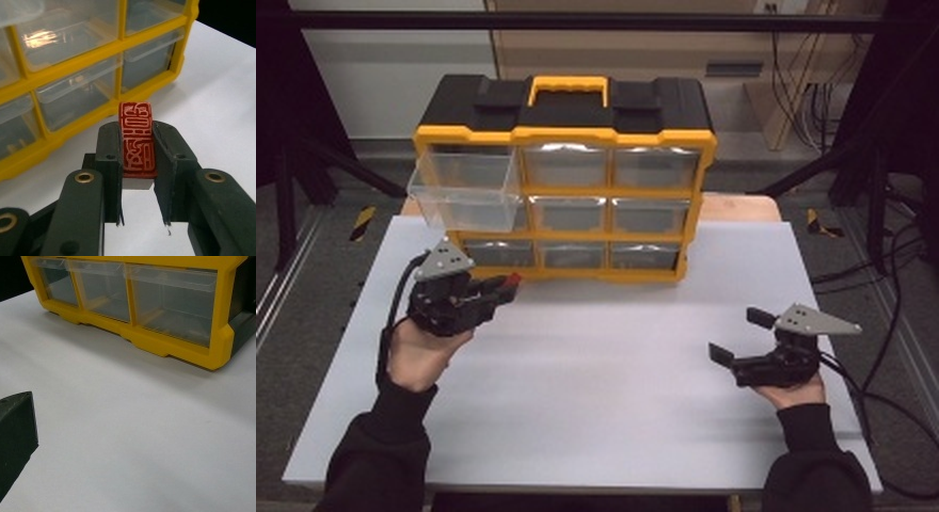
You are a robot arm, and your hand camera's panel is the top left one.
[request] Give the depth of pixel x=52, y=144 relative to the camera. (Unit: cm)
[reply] 28.7
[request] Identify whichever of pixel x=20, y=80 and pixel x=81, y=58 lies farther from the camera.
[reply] pixel x=81, y=58
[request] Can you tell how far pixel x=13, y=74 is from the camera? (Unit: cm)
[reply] 20.3
